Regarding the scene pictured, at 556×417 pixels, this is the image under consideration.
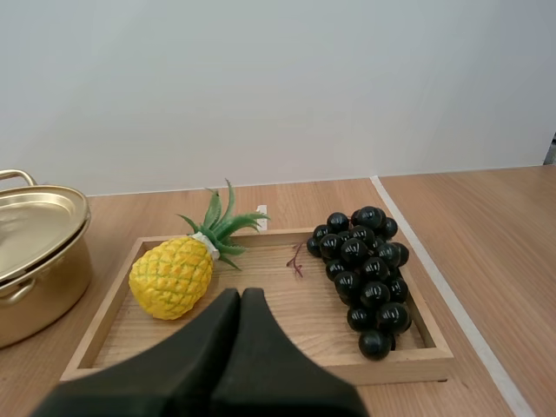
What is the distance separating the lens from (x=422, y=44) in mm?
400

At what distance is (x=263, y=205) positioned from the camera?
44.5 centimetres

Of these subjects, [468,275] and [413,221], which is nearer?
[468,275]

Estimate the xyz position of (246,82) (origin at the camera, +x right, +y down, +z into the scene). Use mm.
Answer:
(-44, -160, 416)

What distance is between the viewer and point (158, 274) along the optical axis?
248mm

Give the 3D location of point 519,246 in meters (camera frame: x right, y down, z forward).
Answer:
(0.245, 0.036, 0.345)

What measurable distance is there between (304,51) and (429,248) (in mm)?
267

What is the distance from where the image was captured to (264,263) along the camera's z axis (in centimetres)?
33.2

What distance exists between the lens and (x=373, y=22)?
38.4 cm

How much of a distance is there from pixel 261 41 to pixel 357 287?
0.304m

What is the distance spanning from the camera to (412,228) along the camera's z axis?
38.3cm

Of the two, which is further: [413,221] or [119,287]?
[413,221]

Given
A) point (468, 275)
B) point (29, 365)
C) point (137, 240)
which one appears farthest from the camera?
point (137, 240)

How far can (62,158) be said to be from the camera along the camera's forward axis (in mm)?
461

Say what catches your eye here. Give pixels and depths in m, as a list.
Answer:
- gold pot (35, 252): 0.262 m
- wooden tray (291, 306): 0.284 m
- yellow pineapple (178, 272): 0.253 m

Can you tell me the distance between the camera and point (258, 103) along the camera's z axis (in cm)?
43.2

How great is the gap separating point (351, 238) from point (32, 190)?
0.330 meters

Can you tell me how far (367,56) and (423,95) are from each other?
0.305ft
